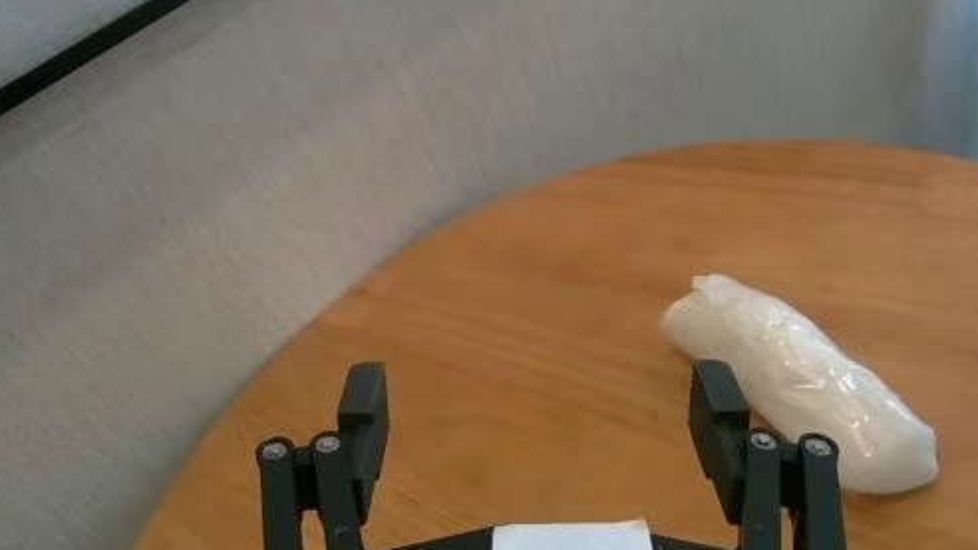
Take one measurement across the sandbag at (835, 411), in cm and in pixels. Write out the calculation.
True size ≈ 13.2 cm
Endpoints: (690, 289), (925, 486)
Size in pixels = sqrt((925 - 690)^2 + (486 - 289)^2) = 307 px
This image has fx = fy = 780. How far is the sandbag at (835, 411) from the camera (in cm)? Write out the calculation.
Distance from the camera = focal length * true size / size in pixels = 780 * 13.2 / 307 = 33.5 cm
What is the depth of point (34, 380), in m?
0.457
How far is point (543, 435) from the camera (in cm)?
41.1
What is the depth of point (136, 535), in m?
0.520
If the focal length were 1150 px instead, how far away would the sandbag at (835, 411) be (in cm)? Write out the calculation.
Distance from the camera = focal length * true size / size in pixels = 1150 * 13.2 / 307 = 49.4 cm
